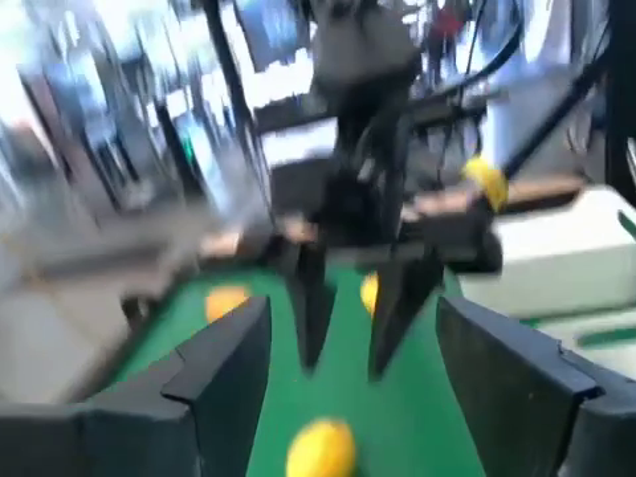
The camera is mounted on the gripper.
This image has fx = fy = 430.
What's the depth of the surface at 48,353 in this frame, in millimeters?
2370
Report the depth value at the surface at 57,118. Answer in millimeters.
3934
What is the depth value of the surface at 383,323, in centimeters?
26.5
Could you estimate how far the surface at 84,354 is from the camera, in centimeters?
226.2
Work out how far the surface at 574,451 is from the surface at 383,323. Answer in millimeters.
206
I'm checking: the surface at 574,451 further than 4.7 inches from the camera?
no
